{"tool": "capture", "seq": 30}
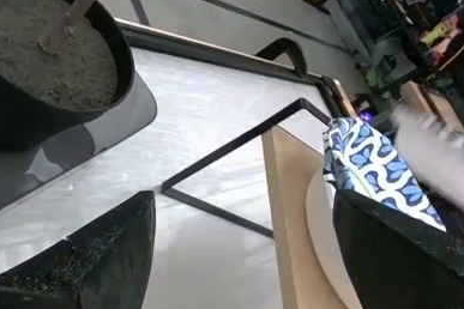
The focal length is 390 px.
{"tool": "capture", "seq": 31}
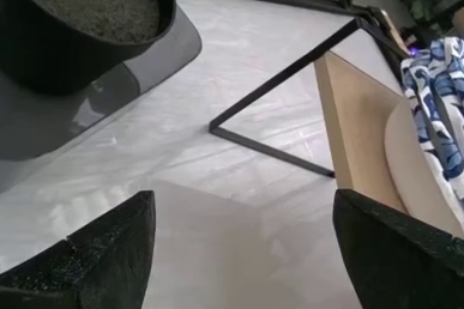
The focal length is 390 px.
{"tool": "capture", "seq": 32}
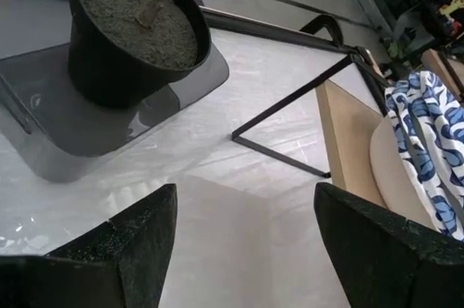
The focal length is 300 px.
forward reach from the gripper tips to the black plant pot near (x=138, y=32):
168 millimeters
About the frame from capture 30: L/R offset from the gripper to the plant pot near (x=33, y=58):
126 millimeters left
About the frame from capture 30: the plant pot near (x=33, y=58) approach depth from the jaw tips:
159 millimeters
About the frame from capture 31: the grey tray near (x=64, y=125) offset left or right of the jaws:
122 millimeters left
